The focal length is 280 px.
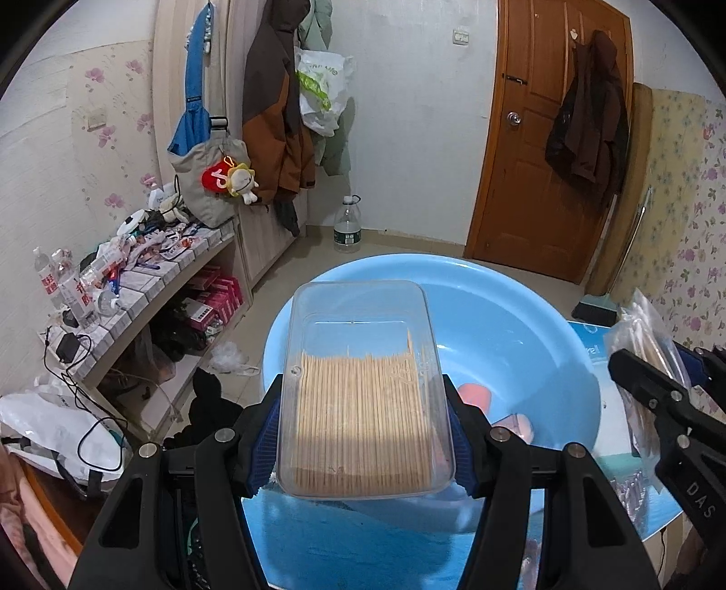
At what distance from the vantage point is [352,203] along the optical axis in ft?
4.754

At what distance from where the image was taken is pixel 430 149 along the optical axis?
128.5 cm

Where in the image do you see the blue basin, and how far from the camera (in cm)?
(522,317), 24.6 cm

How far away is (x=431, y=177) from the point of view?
1.389 meters

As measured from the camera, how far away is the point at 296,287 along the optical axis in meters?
1.335

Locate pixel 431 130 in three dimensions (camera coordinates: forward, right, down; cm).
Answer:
(121.8, 36.4, -92.3)

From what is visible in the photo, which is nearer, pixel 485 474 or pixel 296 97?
pixel 485 474

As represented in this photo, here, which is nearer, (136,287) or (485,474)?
(485,474)

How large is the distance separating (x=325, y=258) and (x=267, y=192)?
67.2cm

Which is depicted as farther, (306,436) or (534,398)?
(534,398)

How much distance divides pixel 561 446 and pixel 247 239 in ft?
3.795

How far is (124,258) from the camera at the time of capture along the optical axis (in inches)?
24.88

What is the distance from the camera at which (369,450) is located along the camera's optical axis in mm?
91

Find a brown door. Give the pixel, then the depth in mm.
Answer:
[544,135], 1042 mm

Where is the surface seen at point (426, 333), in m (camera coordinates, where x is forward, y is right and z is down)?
(0.127, 0.030, 0.012)

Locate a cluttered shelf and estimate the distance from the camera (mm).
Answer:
[149,272], 646 mm

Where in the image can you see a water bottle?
(347,225)

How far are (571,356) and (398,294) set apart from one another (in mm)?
176

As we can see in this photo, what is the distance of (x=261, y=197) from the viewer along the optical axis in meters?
0.897

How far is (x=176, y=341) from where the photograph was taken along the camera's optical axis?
0.823 metres

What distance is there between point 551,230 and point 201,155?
179.1 centimetres
